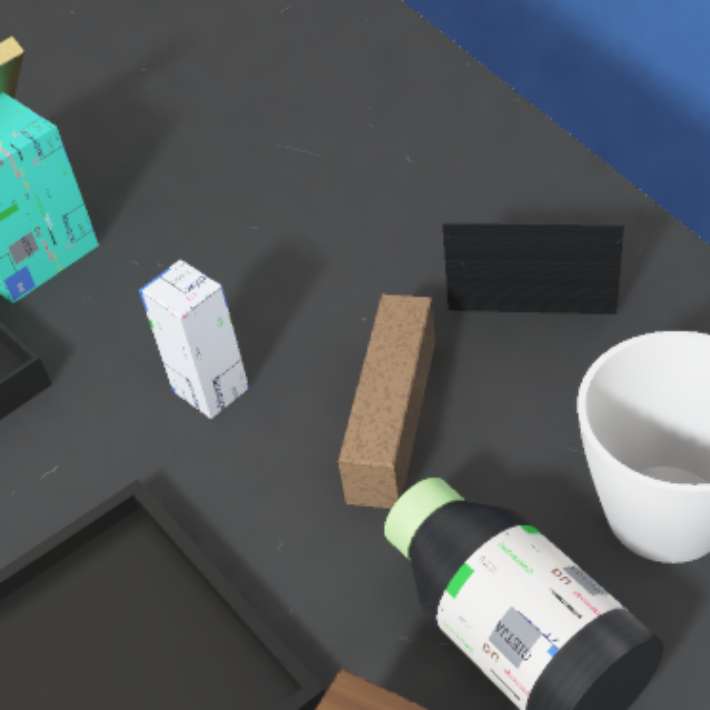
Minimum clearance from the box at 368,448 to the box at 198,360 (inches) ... 2.2
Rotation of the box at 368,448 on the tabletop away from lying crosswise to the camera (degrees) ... 79
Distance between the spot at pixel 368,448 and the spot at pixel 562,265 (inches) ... 4.9
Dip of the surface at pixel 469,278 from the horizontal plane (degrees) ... 90
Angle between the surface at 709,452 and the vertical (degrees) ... 14
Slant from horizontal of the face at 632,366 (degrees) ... 82
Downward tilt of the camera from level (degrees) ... 47
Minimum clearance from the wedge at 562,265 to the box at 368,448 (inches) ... 0.8
